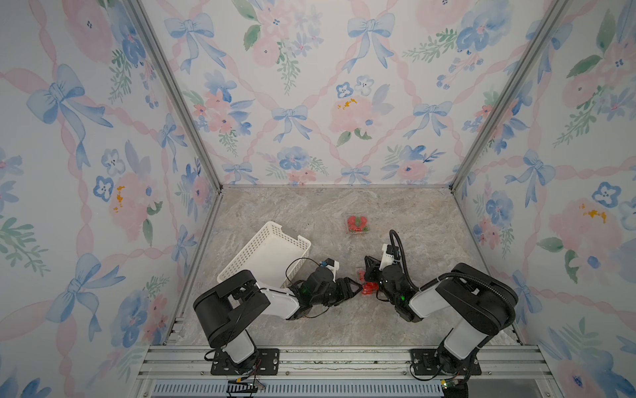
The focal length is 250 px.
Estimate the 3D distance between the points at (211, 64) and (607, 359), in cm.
137.4
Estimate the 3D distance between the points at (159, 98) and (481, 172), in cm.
128.8
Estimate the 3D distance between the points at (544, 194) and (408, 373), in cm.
68.5
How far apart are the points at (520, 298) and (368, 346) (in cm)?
55.8
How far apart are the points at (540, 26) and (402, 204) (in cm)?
72.8
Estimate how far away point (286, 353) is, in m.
0.788
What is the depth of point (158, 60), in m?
0.792
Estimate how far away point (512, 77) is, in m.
0.859
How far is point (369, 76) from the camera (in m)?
0.879
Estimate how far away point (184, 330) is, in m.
0.823
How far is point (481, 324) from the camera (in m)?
0.477
